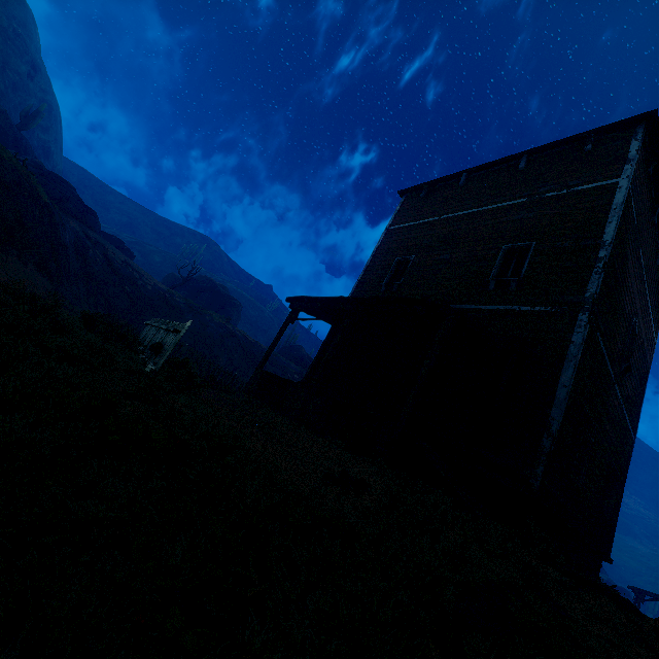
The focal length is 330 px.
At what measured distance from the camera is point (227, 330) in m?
29.5

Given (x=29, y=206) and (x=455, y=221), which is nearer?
(x=455, y=221)

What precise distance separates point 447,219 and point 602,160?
4436 mm

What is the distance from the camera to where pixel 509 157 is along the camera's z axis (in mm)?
11336

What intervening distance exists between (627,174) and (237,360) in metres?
25.7

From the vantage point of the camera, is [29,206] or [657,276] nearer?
[657,276]

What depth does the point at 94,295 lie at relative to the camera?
70.6 ft

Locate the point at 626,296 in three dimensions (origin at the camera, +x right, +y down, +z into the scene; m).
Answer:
(8.23, -0.93, 9.12)

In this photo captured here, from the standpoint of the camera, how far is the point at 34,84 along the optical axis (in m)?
48.2

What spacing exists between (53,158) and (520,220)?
236 ft

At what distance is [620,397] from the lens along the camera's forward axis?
9.62m

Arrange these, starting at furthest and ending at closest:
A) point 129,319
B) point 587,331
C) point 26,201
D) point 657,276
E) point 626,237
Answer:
point 129,319
point 26,201
point 657,276
point 626,237
point 587,331

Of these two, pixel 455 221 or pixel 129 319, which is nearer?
pixel 455 221

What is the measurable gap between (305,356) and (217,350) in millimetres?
15285

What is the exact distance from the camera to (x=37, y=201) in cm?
1608

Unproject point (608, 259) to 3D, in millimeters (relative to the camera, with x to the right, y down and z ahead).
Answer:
(6512, -1625, 7703)

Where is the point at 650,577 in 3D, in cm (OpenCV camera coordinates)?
(6023, 4650, 6188)

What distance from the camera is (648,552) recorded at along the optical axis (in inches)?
2916

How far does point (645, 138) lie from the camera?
29.5ft

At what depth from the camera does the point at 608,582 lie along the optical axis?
41312 millimetres

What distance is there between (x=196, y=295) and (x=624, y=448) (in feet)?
131

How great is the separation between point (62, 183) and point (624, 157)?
118ft

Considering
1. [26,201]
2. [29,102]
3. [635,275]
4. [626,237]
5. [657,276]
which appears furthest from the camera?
[29,102]
